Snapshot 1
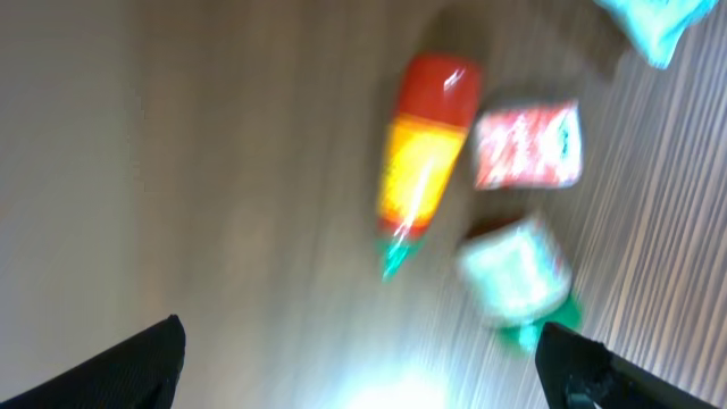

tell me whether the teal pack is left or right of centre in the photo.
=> Right
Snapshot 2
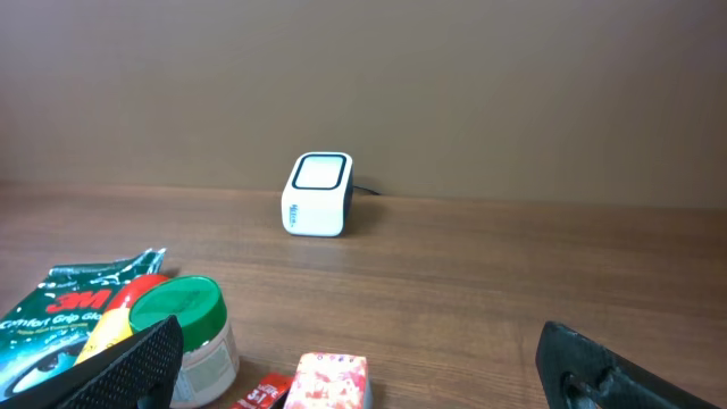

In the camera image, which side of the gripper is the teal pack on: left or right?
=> Left
